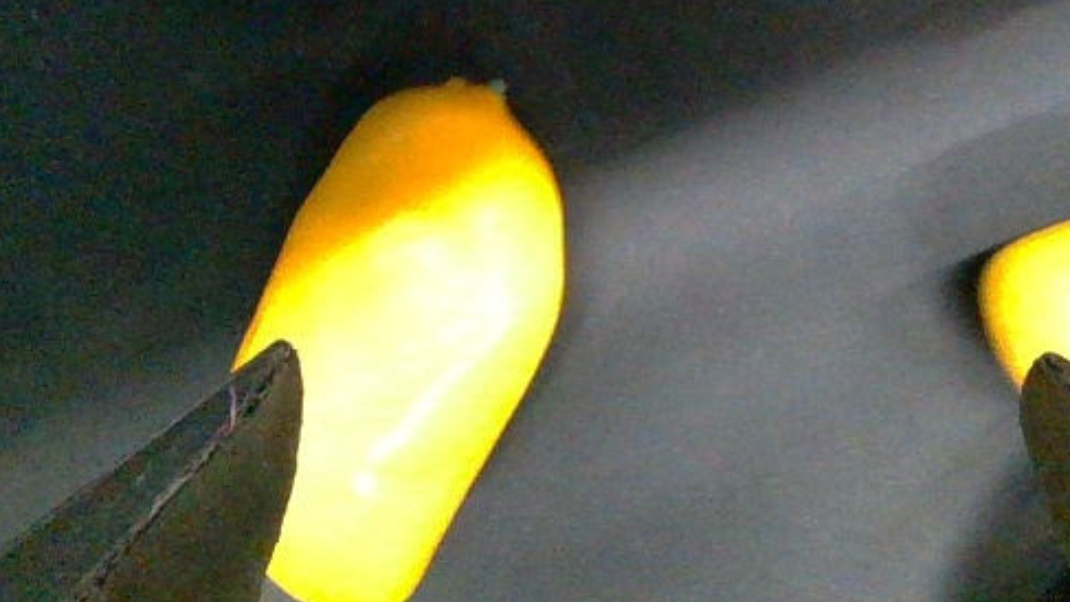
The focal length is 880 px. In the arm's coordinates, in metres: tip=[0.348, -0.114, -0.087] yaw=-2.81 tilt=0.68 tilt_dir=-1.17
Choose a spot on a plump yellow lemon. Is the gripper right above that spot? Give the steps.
Plump yellow lemon: at (416, 288)
Spot straight below the gripper: (645, 349)
Offset right in the image ≈ -0.044 m
Offset up in the image ≈ 0.012 m
Image right, in the arm's axes = (cos(yaw), sin(yaw)) = (cos(-2.81), sin(-2.81)) = (-0.946, -0.326)
Image up, in the arm's axes = (-sin(yaw), cos(yaw)) = (0.326, -0.946)
Move = offset right · image right + offset up · image up = -0.044 · (-0.946, -0.326) + 0.012 · (0.326, -0.946) = (0.046, 0.003) m
Target = tip + move = (0.348, -0.114) + (0.046, 0.003) = (0.394, -0.111) m
Distance to move = √(0.046² + 0.003²) = 0.046 m
Lined up (within 0.02 m)? 0.046 ≥ 0.02, so no
